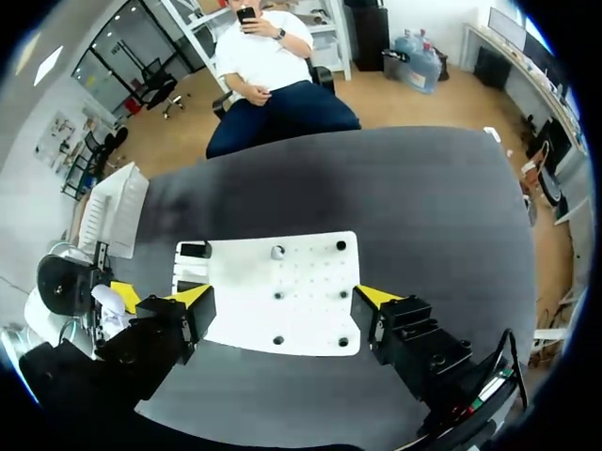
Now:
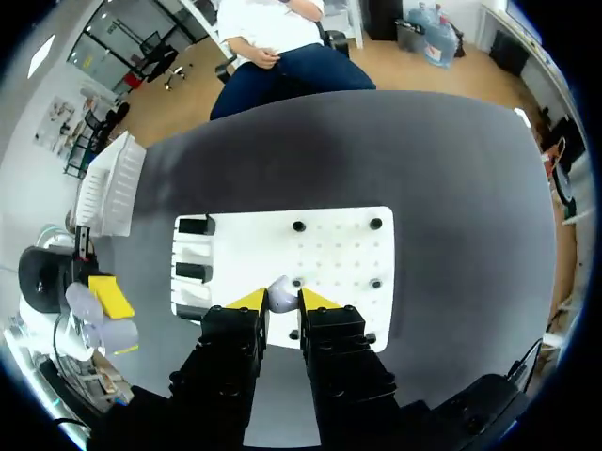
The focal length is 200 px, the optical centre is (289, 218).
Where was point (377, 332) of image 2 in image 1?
[349, 336]
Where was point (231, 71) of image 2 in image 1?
[227, 107]
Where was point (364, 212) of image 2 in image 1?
[332, 237]
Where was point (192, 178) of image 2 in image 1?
[192, 209]
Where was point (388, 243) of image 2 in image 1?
[352, 261]
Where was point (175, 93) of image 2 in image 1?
[173, 123]
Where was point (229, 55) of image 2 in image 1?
[225, 90]
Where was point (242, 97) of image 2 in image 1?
[236, 134]
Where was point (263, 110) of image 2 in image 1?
[252, 152]
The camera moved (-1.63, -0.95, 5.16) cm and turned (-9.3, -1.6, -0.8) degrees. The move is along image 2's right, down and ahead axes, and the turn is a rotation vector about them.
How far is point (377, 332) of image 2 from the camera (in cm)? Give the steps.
Same point in image 1: (349, 336)
Lens distortion: too large to triangulate
Depth by eye ≈ 16.9 cm
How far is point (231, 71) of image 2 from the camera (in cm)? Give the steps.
Same point in image 1: (227, 107)
Lens distortion: too large to triangulate
Depth by eye ≈ 152.8 cm
